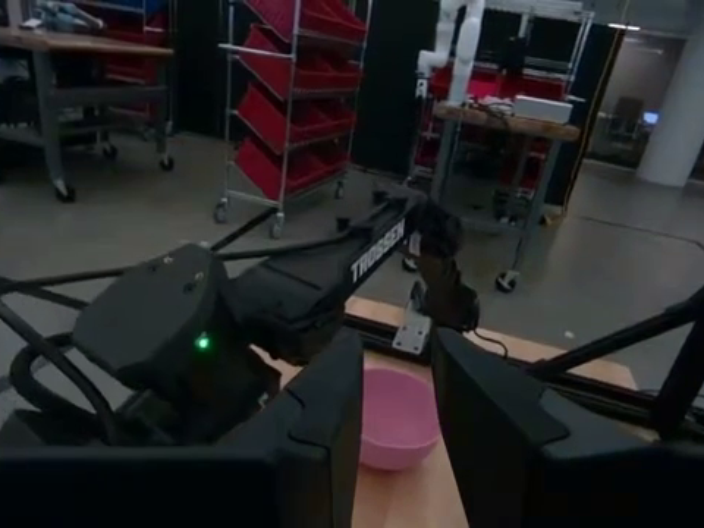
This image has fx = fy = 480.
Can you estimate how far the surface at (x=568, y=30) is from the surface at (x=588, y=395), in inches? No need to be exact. 187 inches
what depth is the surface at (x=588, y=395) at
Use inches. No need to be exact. 31 inches
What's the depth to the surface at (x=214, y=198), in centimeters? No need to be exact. 380 centimeters
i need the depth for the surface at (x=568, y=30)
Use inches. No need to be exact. 177 inches
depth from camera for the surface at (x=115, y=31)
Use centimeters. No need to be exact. 463 centimeters
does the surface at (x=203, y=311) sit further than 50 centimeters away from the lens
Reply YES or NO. NO
